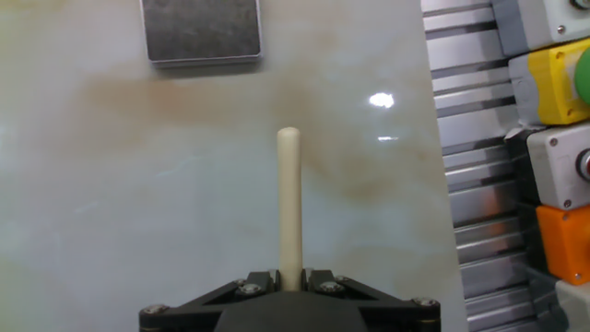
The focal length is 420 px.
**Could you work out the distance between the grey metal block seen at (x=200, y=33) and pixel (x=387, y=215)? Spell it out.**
Twenty-five centimetres

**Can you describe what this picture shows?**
A black gripper holds a pale, round-ended stick over a shiny, stained light surface, with a dark rectangular object ahead and a row of colourful control boxes on a ribbed metal strip to the right.

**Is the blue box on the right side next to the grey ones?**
There is no blue box on the right; the coloured ones there are yellow and orange.

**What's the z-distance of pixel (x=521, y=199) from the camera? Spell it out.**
Forty-four centimetres

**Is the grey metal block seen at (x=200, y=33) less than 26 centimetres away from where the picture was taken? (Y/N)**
N

